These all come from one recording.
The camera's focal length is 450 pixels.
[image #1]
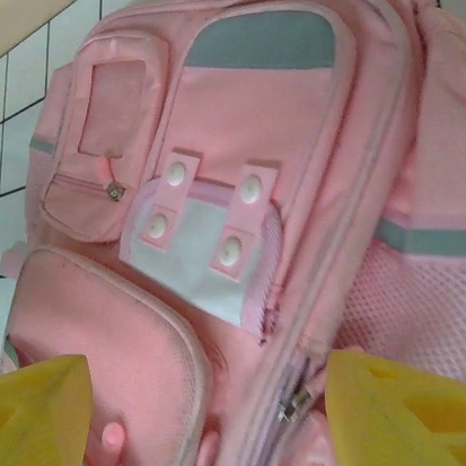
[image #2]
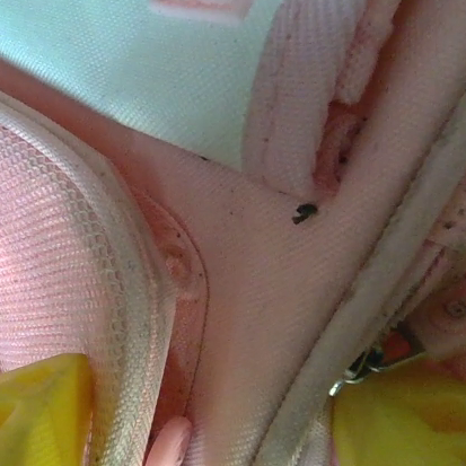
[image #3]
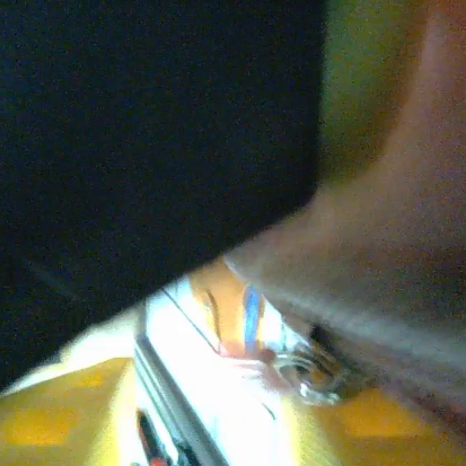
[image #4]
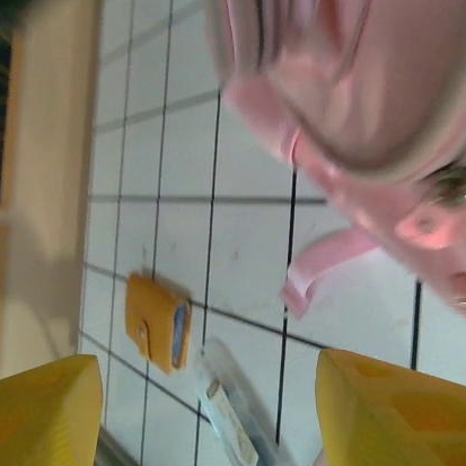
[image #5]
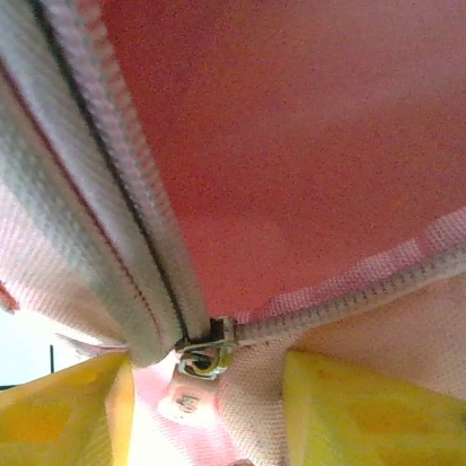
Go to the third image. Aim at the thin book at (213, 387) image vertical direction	Down.
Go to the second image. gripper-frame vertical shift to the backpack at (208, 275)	0.023 m up.
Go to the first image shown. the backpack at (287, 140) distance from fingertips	0.152 m.
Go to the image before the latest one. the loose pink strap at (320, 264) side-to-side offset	0.084 m right.
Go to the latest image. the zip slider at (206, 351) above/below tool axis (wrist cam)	0.006 m up.
